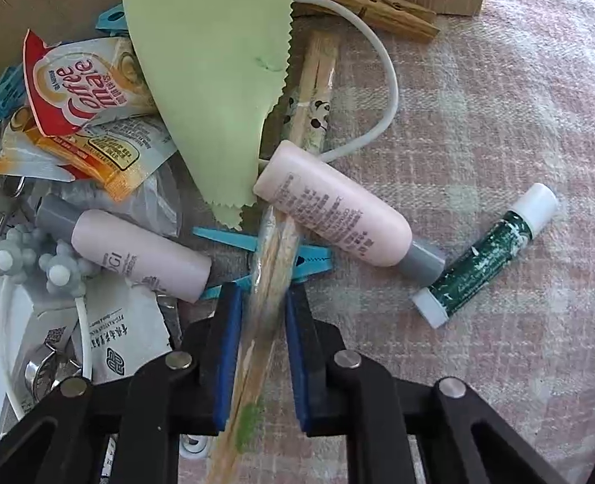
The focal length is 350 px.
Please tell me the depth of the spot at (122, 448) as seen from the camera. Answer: Maybe 5.1 centimetres.
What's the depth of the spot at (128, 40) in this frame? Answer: Maybe 11.6 centimetres.
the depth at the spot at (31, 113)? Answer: The depth is 10.6 centimetres.
